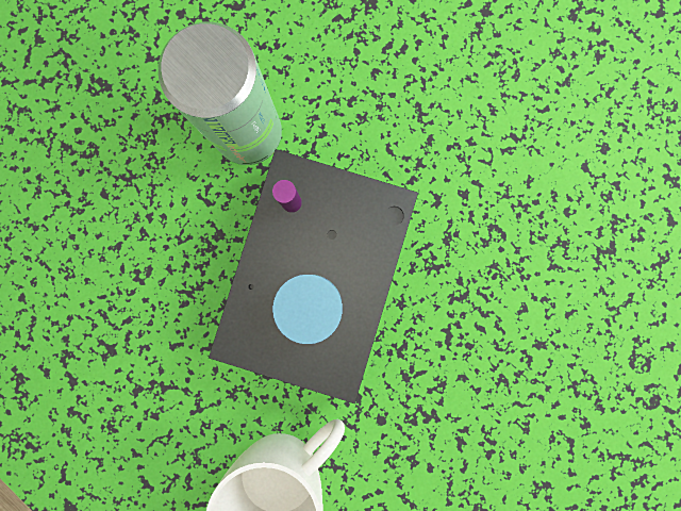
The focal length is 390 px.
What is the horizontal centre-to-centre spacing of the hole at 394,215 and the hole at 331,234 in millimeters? 54
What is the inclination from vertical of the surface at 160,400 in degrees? 90
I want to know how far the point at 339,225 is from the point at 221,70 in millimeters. 140
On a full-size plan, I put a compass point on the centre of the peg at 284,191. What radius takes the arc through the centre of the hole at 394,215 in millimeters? 86
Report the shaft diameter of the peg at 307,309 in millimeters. 53
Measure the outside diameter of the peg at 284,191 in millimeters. 17
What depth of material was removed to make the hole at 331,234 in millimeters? 4
